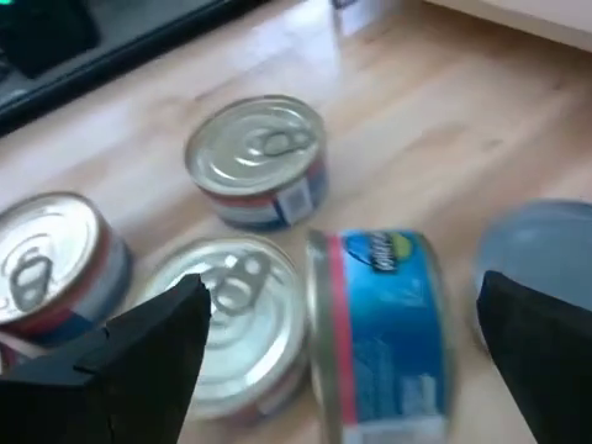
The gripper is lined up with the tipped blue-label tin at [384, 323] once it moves 1.5 cm right and 2.0 cm down.
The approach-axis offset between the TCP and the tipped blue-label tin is 1.6 cm.
